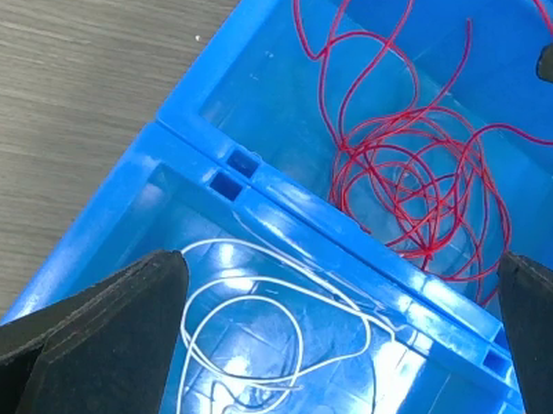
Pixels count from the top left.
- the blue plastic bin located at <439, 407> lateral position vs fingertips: right by 0.056 m
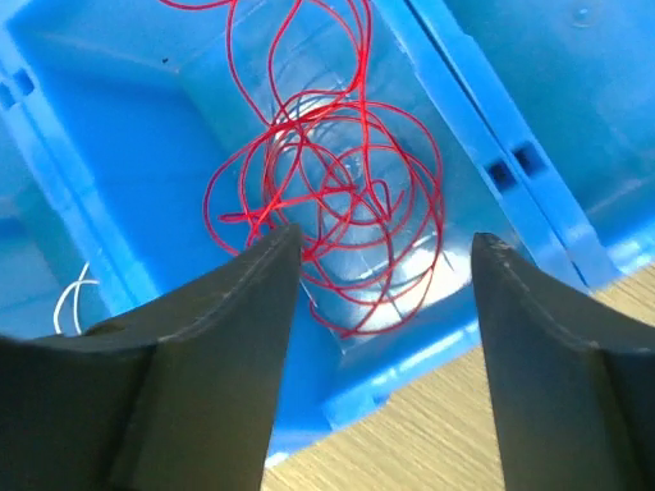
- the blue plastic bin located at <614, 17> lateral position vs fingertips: right by 0.117 m
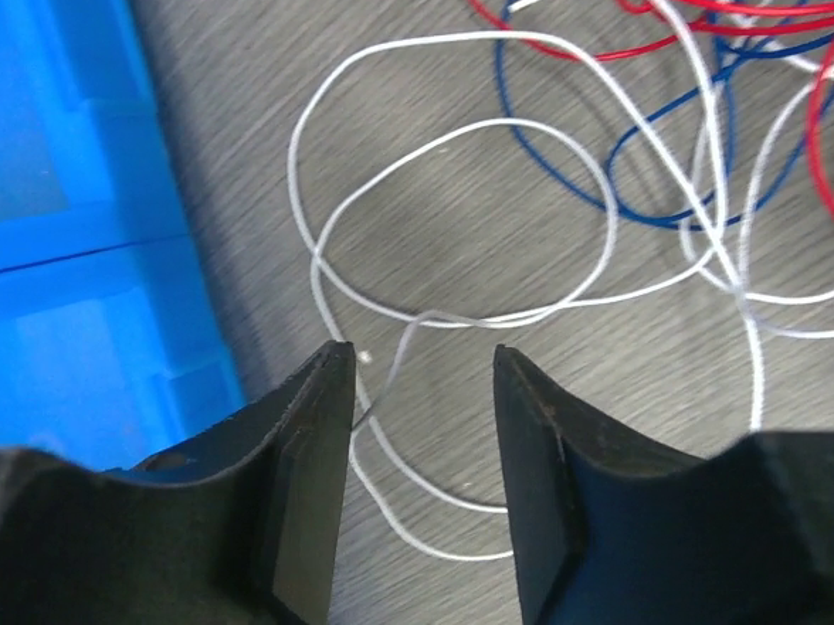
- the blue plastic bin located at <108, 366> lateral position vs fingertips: left by 0.132 m
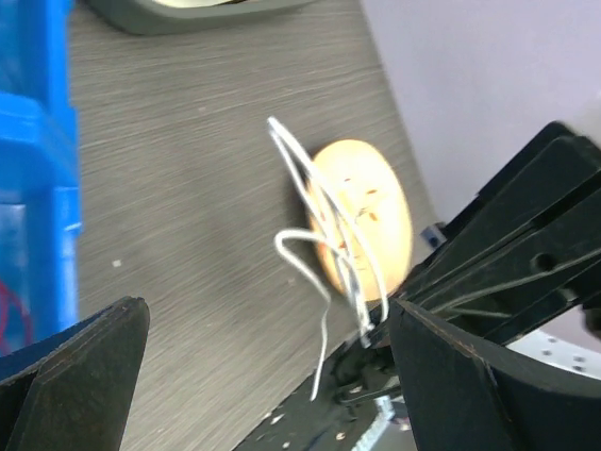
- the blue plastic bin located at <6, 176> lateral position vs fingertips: left by 0.144 m
